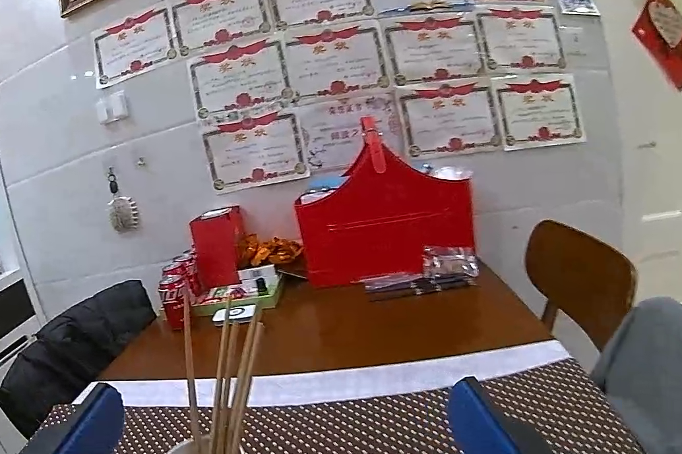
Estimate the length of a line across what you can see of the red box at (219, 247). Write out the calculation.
Real span ≈ 12.3 cm
Edge pixels: (194, 252), (241, 243)
Apparent span = √((241 - 194)² + (252 - 243)²) = 48 px
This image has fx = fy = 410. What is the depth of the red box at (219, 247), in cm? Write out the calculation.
Depth = focal length × real span / apparent span = 410 × 12.3 / 48 = 105.1 cm
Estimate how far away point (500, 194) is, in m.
1.012
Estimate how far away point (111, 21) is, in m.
1.003
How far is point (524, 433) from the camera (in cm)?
7.8
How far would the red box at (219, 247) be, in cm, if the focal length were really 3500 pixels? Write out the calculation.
Depth = focal length × real span / apparent span = 3500 × 12.3 / 48 = 896.9 cm
